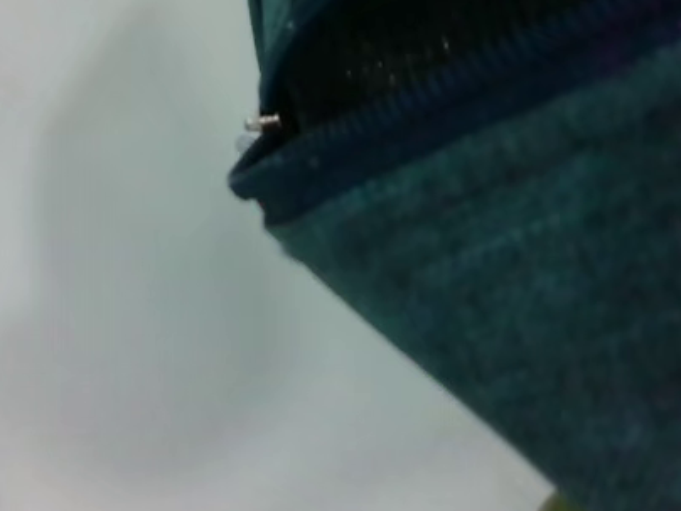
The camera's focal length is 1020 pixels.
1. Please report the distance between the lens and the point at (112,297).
26.3cm.
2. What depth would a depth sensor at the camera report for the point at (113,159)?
27.3cm.
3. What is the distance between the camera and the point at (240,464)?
24.8cm.
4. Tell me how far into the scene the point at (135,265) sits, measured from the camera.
26.4cm.
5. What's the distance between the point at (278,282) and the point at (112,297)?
4.3cm.
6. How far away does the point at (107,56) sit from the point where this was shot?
28.1cm.
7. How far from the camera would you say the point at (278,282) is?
25.7cm.
